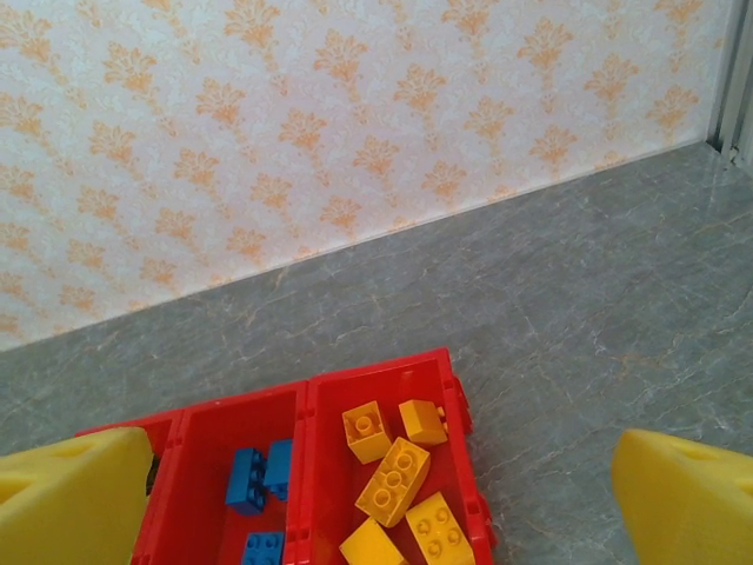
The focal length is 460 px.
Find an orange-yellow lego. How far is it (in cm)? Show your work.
Location: (406, 477)
Edge pixels: (373, 519), (417, 446)
Span in the image = sqrt((417 - 373)^2 + (519 - 446)^2) = 85 px
Real span: about 6.5 cm
Distance from the camera = focal length * real span / span in the image = 460 * 6.5 / 85 = 35.2 cm
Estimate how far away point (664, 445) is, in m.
0.081
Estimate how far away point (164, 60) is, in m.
0.478
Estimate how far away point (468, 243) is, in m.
0.555
